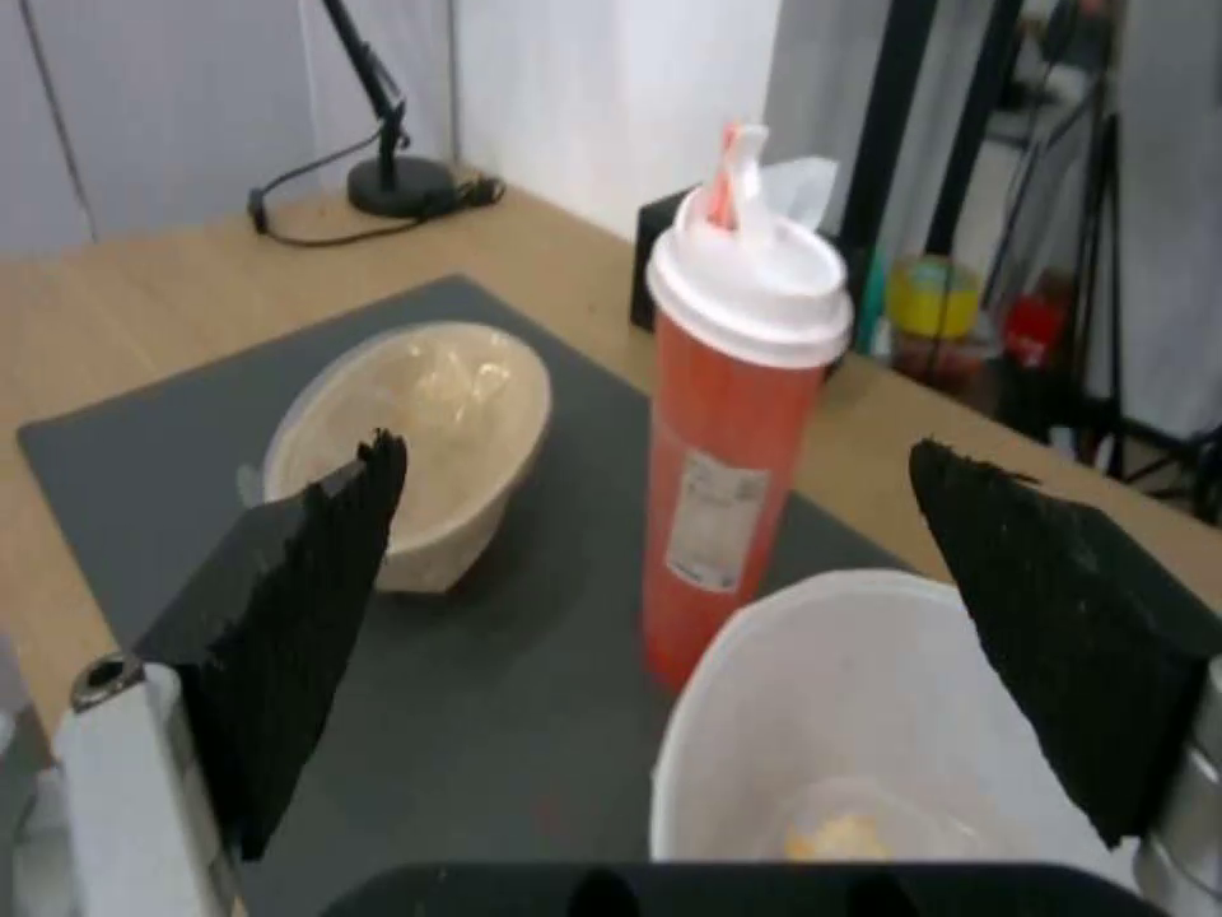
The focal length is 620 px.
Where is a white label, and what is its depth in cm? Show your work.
Position in the image: (719, 507)
Edge pixels: (694, 585), (728, 466)
Apparent size = √((728 - 694)² + (585 - 466)²) = 124 px
Real size ≈ 5.5 cm
Distance from the camera = focal length · real size / apparent size = 620 · 5.5 / 124 = 27.5 cm
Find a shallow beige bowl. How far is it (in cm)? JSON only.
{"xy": [460, 390], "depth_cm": 48.4}
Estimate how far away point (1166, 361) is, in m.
2.103
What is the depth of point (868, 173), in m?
0.744
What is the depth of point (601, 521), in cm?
45.4
